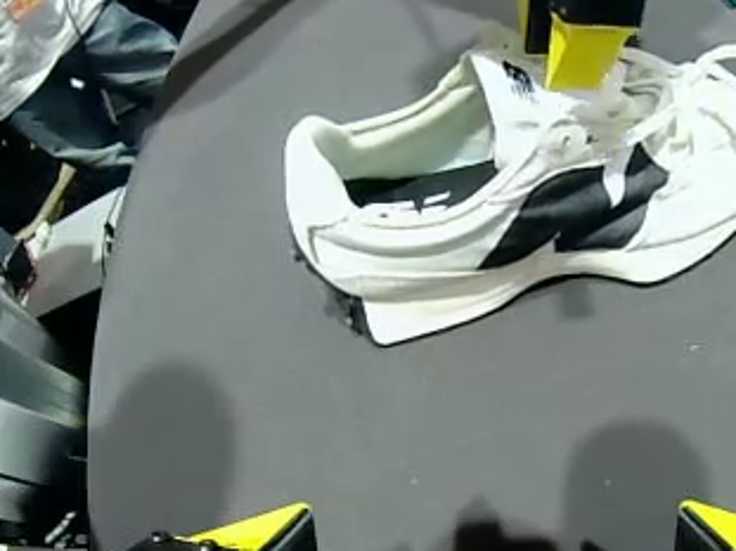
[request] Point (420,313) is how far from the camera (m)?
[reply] ~0.273 m.
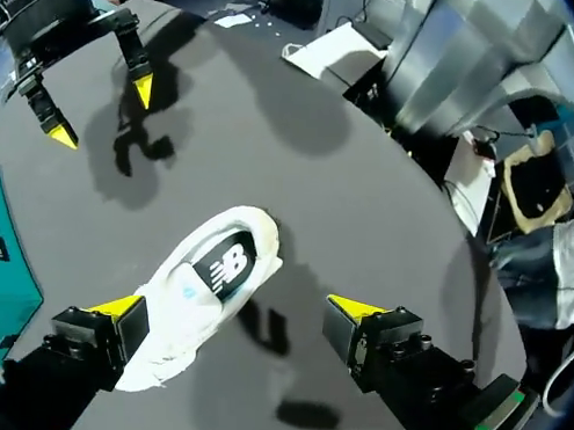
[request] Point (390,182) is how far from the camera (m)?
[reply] ~0.362 m.
